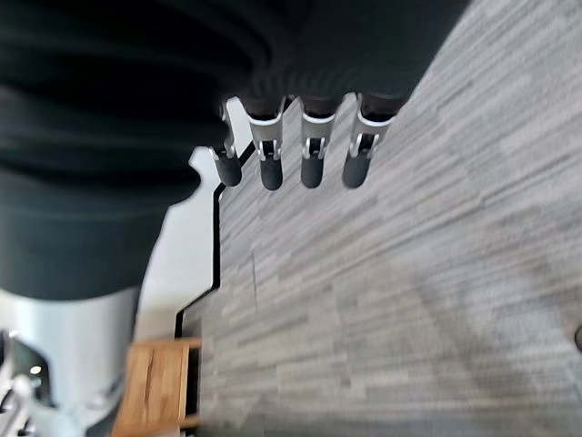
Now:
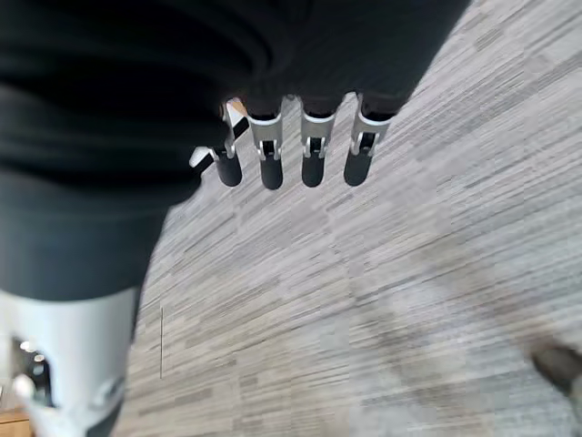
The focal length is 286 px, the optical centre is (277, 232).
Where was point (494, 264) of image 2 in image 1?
out of view
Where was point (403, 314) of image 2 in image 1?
[550, 203]
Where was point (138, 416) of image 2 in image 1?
[237, 347]
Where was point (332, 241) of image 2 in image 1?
[447, 142]
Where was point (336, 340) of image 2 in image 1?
[454, 249]
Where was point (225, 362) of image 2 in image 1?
[320, 289]
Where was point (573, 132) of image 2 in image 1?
out of view
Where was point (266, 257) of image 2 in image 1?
hidden
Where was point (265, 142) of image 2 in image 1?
on the gripper
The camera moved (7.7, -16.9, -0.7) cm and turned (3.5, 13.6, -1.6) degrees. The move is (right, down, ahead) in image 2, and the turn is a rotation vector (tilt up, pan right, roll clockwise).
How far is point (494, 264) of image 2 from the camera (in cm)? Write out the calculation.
In image 1: out of view, so can't triangulate
Estimated depth ≈ 49.3 cm
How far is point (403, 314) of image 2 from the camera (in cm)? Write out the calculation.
In image 1: (550, 203)
Lens distortion: small
Corrected for the turn = (550, 203) rotated by (-3.5, -13.6, 1.6) degrees = (442, 229)
Disparity in y = 229 - 314 = -85 px
Pixels from centre = 229 - 232 = -3 px
Depth = (focal length · move down - pixels from centre · move ahead) / disparity = (286 · (-16.9) - (-3) · (-0.7)) / (-85) = (-4833.4 - 2.1) / (-85) = -4835.5 / (-85) = 56.9 cm
